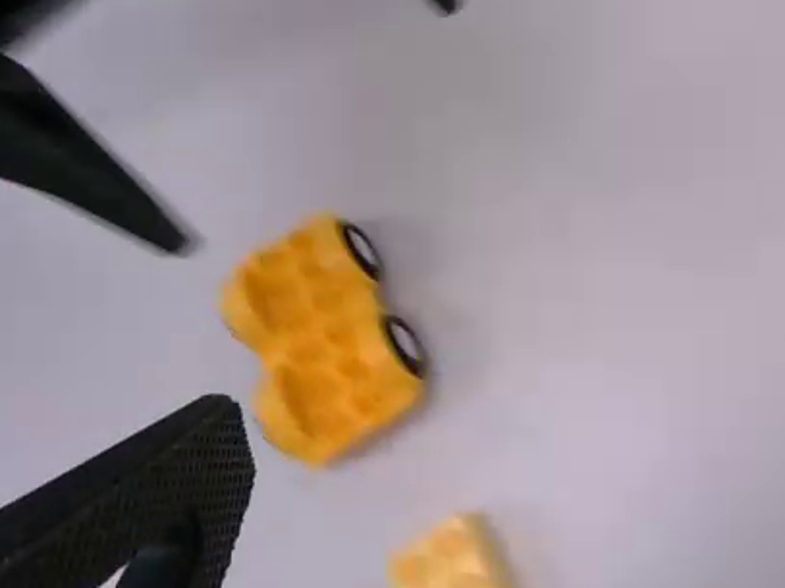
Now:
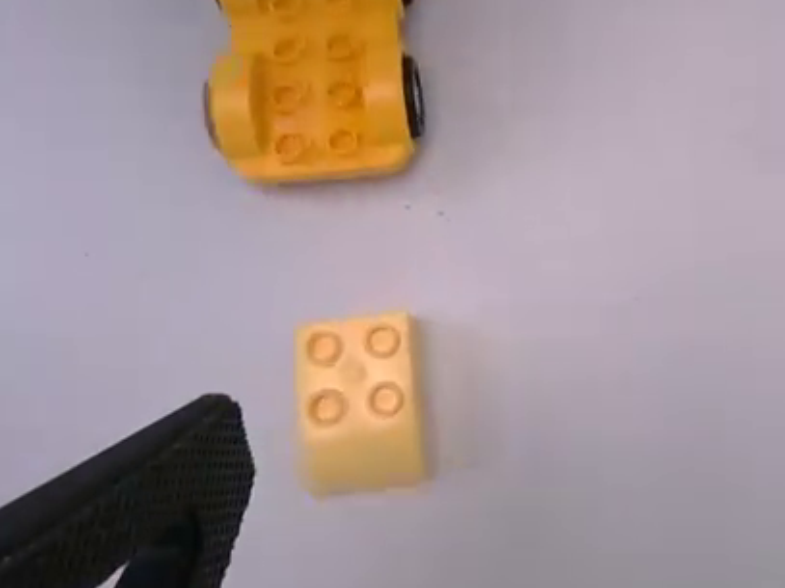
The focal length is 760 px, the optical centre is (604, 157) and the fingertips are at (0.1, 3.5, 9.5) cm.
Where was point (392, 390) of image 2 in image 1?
[472, 580]
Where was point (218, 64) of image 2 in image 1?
[255, 387]
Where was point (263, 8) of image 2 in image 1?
[274, 333]
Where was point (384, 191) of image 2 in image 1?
[414, 428]
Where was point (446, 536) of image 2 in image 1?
out of view
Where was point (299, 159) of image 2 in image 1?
[340, 432]
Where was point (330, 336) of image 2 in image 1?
[413, 558]
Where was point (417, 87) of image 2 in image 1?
[409, 336]
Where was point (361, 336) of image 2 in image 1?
[435, 547]
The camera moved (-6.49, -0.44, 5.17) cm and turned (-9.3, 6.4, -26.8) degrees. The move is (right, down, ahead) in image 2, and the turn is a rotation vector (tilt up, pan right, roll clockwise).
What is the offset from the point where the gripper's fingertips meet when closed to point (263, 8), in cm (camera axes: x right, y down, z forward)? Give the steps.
Match in image 1: (274, 333)
Lens distortion: small
Corrected for the turn = (274, 333) rotated by (9.3, -6.4, 26.8) degrees = (155, 23)
Disparity in x = 155 - 263 = -108 px
Pixels from centre = 155 - 604 = -449 px
Depth = (focal length * move right - pixels from centre * move ahead) / disparity = (760 * (-6.49) - (-449) * 5.17) / (-108) = (-4932.4 - (-2321.33)) / (-108) = -2611.07 / (-108) = 24.2 cm
Right of the camera ~ -11.0 cm
Down from the camera ~ -4.8 cm
Offset = (right, down, depth) - fingertips = (-11.0, -4.8, 24.2) - (0.1, 3.5, 9.5) = (-11.1, -8.3, 14.7) cm
Between the fingers? no
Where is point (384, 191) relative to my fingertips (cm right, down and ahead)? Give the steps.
Match in image 1: (414, 428)
Lens distortion: small
Corrected for the turn = (414, 428) rotated by (9.3, -6.4, 26.8) degrees = (256, 175)
Disparity in x = 256 - 384 = -128 px
Pixels from centre = 256 - 604 = -348 px
Depth = (focal length * move right - pixels from centre * move ahead) / disparity = (760 * (-6.49) - (-348) * 5.17) / (-128) = (-4932.4 - (-1799.16)) / (-128) = -3133.24 / (-128) = 24.5 cm
Right of the camera = (x - centre x) * depth / focal length = (384 - 604) * 24.5 / 760 = -7.1 cm
Down from the camera = (y - centre y) * depth / focal length = (191 - 157) * 24.5 / 760 = 1.1 cm
Offset = (right, down, depth) - fingertips = (-7.1, 1.1, 24.5) - (0.1, 3.5, 9.5) = (-7.2, -2.4, 15.0) cm
Between the fingers? no
